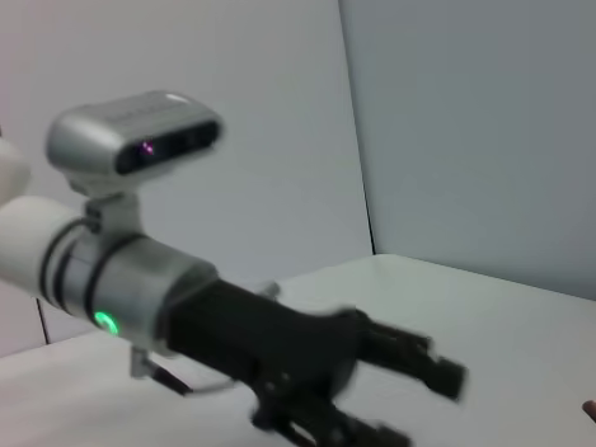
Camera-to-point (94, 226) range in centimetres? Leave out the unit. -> 40.5
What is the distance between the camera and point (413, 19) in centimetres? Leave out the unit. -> 81.5
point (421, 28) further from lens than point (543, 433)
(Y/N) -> Y
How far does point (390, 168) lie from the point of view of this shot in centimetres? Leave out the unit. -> 91.8
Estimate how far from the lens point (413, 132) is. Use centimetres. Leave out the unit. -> 86.1
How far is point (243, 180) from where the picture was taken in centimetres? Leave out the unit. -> 89.3
